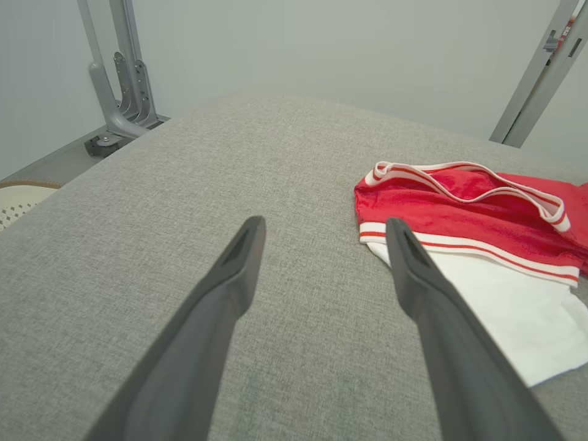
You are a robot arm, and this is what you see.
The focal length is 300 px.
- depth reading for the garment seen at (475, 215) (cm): 23
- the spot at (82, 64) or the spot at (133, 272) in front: spot at (133, 272)
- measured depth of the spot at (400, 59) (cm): 64
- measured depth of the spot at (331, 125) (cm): 37
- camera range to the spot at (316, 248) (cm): 22
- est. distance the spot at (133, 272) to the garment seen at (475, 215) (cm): 25
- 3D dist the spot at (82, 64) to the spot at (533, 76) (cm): 104
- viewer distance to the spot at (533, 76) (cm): 57
